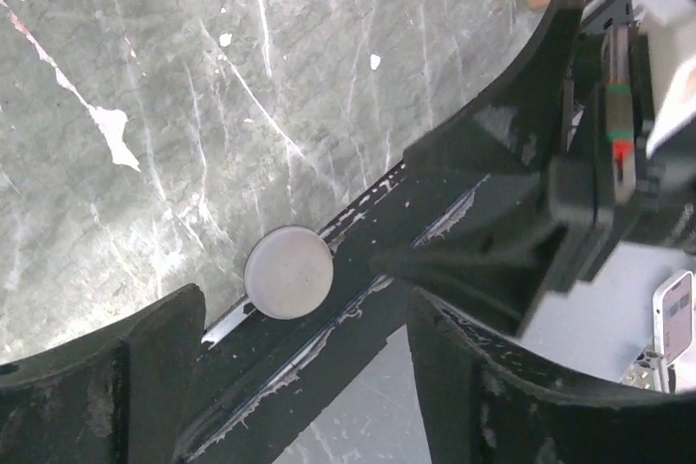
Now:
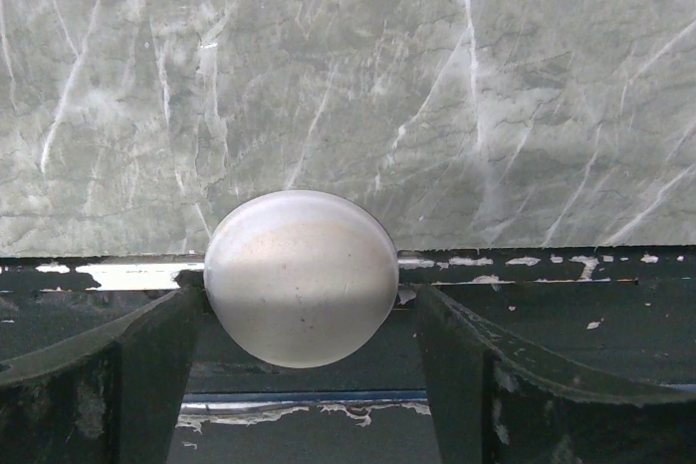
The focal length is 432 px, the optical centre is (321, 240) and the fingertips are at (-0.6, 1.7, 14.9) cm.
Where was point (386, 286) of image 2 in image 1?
[323, 247]
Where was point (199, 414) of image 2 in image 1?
[292, 370]
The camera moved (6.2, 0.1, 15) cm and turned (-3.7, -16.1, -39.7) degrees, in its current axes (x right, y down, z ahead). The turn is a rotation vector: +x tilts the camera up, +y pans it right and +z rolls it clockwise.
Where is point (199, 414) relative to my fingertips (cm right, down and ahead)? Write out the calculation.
In image 1: (292, 370)
Lens distortion: small
Corrected for the turn = (292, 370) rotated by (3.7, 16.1, 39.7) degrees = (338, 334)
Parallax in x = 338 − 199 = 139 px
Pixels from centre = 338 − 321 = 17 px
Depth = (focal length × move right − pixels from centre × move ahead) / parallax = (432 × 6.2 − 17 × 15) / 139 = (2678.4 − 255) / 139 = 2423.4 / 139 = 17.4 cm
Right of the camera = (x − centre x) × depth / focal length = (199 − 321) × 17.4 / 432 = -4.9 cm
Down from the camera = (y − centre y) × depth / focal length = (414 − 240) × 17.4 / 432 = 7.0 cm
Offset = (right, down, depth) − fingertips = (-4.9, 7.0, 17.4) − (-0.6, 1.7, 14.9) = (-4.3, 5.3, 2.5) cm
Is that point where the fingertips would close? no
